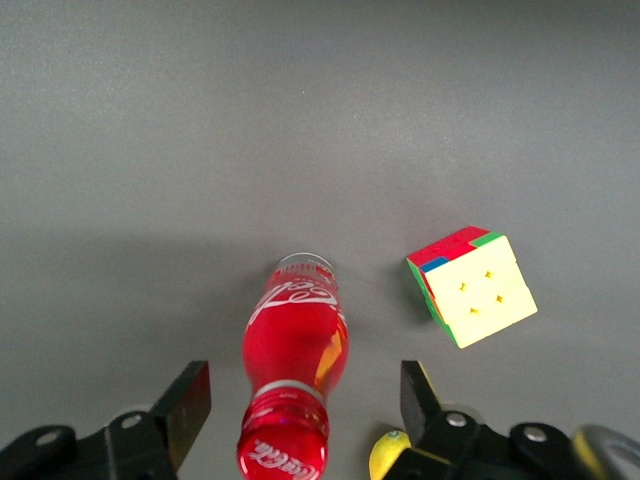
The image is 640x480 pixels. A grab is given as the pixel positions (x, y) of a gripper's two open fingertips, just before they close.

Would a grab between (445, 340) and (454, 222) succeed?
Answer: Yes

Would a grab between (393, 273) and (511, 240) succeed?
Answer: Yes

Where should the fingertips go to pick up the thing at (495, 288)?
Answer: [[405, 308], [518, 252]]

